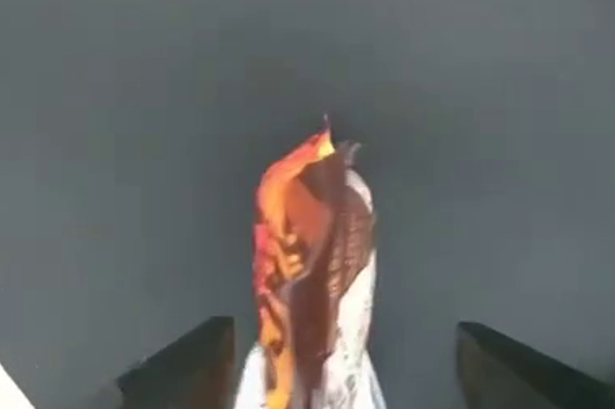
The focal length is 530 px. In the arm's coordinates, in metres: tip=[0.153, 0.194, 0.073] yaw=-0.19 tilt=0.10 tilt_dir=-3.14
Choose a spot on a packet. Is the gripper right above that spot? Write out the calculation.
Packet: at (302, 385)
Where the gripper would land: (350, 336)
Error right in the image ~ -0.009 m
Error up in the image ~ -0.002 m
Image right, in the arm's axes = (cos(yaw), sin(yaw)) = (cos(-0.19), sin(-0.19)) = (0.982, -0.189)
Image up, in the arm's axes = (-sin(yaw), cos(yaw)) = (0.189, 0.982)
Move = error right * image right + error up * image up = -0.009 * (0.982, -0.189) + (-0.002) * (0.189, 0.982) = (-0.009, 0.000) m
New position = tip + move = (0.153, 0.194) + (-0.009, 0.000) = (0.144, 0.194) m
Distance to move = sqrt((-0.009)**2 + 0.000**2) = 0.009 m
Lined up (within 0.02 m)? 0.009 < 0.02, so yes
